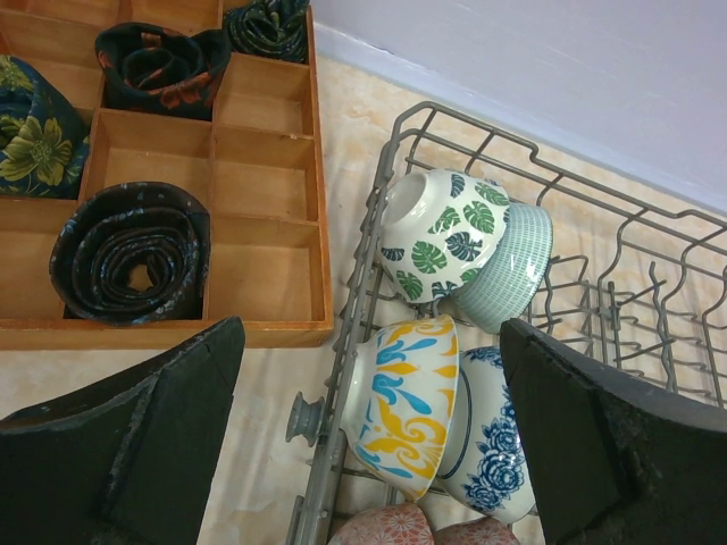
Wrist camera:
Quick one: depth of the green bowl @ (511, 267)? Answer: ~31.6cm
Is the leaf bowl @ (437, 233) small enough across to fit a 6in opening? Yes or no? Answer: yes
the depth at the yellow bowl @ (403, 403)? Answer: ~24.1cm
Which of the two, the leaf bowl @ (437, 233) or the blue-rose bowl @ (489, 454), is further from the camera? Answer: the leaf bowl
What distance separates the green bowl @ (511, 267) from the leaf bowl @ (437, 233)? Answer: ~5.9cm
